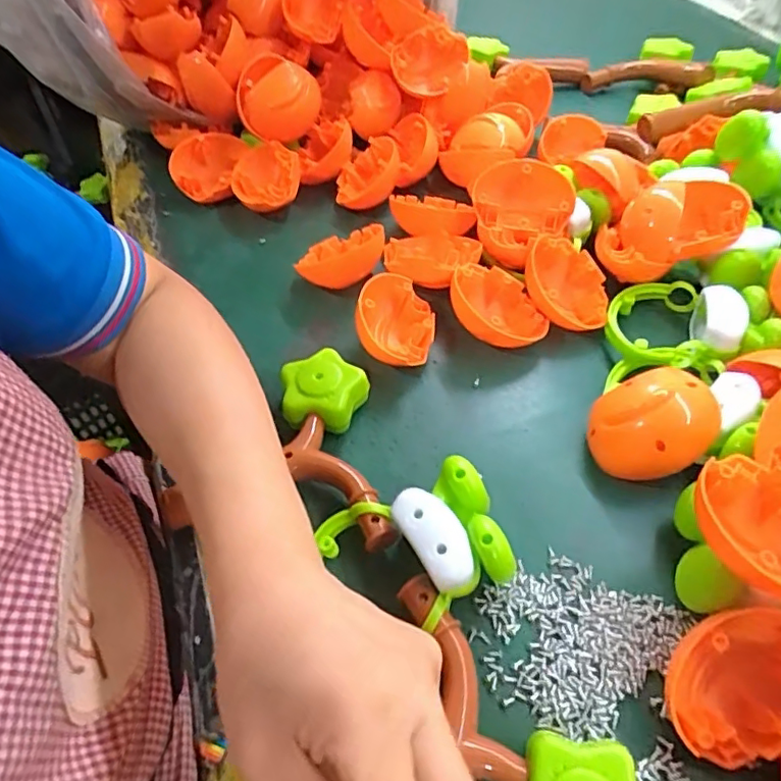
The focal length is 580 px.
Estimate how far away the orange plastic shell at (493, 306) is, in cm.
50.7
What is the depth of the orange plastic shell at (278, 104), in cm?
60.2
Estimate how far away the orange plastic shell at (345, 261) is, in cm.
54.9
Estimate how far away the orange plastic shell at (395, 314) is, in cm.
50.1
